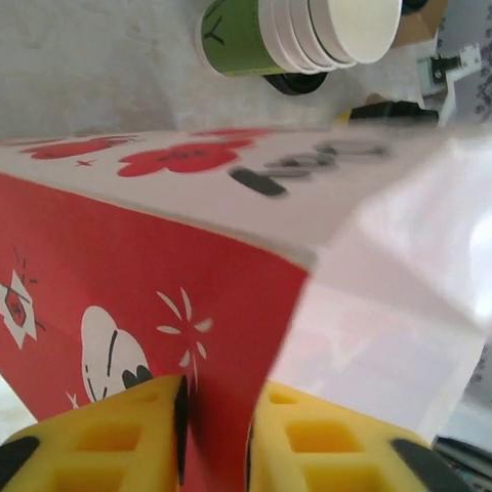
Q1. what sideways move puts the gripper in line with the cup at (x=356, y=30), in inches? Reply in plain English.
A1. The side-to-side move that centers the gripper on the cup at (x=356, y=30) is 3.7 inches right.

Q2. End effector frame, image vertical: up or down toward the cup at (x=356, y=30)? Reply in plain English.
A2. In my own camera frame, to point at the cup at (x=356, y=30) I have to go up.

